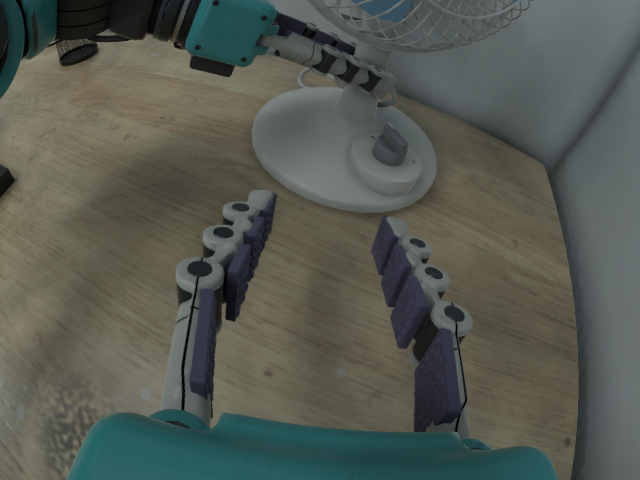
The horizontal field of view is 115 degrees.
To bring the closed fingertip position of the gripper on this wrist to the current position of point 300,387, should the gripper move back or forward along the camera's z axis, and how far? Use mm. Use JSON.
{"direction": "forward", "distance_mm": 44}

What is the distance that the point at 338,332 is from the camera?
0.221m

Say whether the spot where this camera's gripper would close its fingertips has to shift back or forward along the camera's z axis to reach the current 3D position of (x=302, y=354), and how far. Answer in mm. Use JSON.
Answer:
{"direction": "forward", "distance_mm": 58}

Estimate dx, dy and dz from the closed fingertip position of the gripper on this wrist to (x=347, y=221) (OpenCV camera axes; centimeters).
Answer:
(2.2, -1.6, 13.1)

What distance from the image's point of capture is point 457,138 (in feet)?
1.326

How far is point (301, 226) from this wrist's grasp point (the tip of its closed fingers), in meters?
0.121

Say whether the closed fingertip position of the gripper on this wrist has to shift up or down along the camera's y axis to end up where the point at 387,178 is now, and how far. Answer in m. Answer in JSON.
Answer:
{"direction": "up", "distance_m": 0.053}

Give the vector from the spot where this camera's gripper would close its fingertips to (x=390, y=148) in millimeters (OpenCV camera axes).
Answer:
(59, -81, 120)

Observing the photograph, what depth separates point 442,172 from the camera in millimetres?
350

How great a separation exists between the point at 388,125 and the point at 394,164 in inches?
1.43

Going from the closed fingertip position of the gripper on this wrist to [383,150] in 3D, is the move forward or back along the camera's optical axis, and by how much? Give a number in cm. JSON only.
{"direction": "forward", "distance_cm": 11.9}

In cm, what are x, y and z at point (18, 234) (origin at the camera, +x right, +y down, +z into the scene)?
(-28.7, -0.5, 20.7)

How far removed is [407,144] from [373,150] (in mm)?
33

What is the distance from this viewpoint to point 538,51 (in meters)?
0.310

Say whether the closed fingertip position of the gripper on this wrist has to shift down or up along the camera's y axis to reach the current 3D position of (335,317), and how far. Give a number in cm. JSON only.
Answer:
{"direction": "down", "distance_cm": 5.7}

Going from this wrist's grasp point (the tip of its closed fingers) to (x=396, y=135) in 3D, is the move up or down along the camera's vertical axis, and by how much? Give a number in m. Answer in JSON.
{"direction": "up", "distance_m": 0.092}

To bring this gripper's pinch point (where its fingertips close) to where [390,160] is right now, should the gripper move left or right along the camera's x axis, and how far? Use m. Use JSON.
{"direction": "right", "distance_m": 0.060}

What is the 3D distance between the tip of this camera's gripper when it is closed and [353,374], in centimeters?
11.0

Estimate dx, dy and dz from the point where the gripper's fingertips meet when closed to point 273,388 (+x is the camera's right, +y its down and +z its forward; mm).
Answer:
(-33, 97, 41)

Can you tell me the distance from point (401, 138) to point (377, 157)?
2.8 cm
